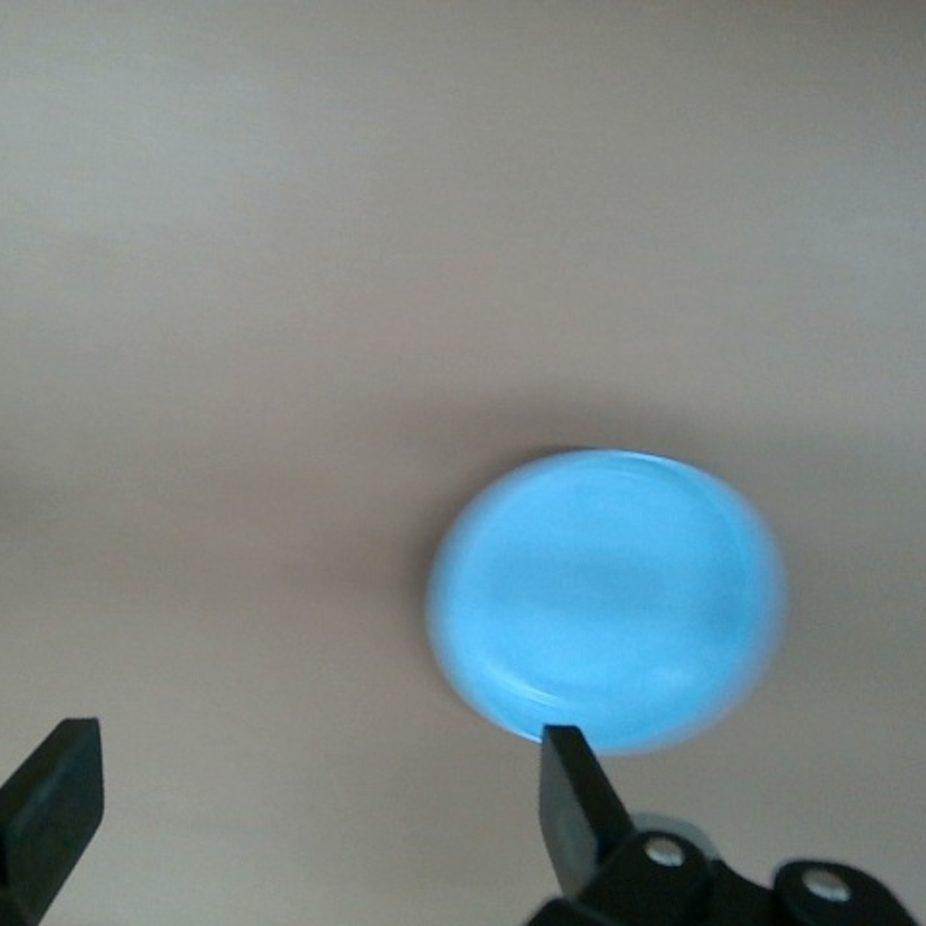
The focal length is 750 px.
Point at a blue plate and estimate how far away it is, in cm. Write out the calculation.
Position in the image: (606, 593)
Edges: (434, 569), (780, 630)
Size in pixels = √((780 - 434)² + (630 - 569)²) = 351 px
Actual size ≈ 23.3 cm
Distance from the camera = focal length · actual size / size in pixels = 750 · 23.3 / 351 = 49.8 cm
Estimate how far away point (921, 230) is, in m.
0.419
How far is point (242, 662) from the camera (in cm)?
49.9
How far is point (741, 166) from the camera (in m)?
0.414
